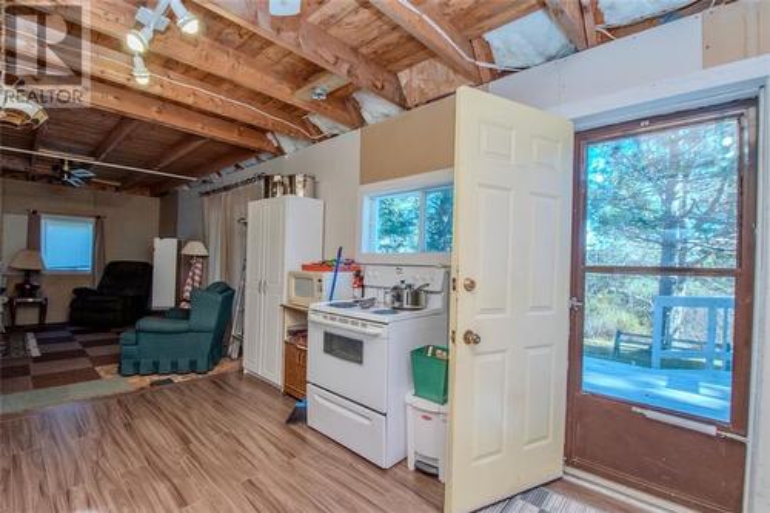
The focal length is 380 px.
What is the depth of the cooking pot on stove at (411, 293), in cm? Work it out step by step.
Edges: (389, 291), (427, 291)
Actual size ≈ 27.8 cm
Apparent size = 427 - 389 = 38 px
Depth = focal length * actual size / apparent size = 380 * 27.8 / 38 = 278.0 cm
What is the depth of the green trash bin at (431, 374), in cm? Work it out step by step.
Edges: (429, 345), (429, 401)
Actual size ≈ 33.9 cm
Apparent size = 401 - 345 = 56 px
Depth = focal length * actual size / apparent size = 380 * 33.9 / 56 = 230.0 cm
